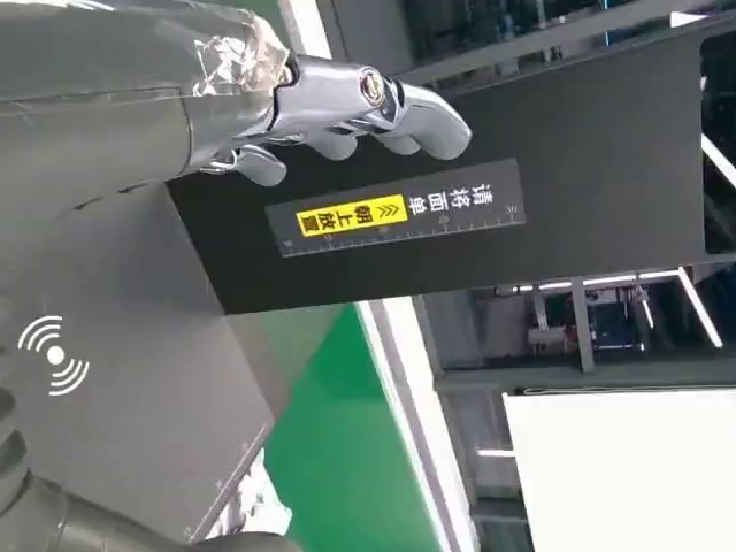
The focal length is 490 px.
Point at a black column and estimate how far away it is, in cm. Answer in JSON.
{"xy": [541, 128], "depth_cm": 31.9}
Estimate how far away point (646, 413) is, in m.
2.493
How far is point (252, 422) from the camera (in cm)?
52.3
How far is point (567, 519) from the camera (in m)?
2.870
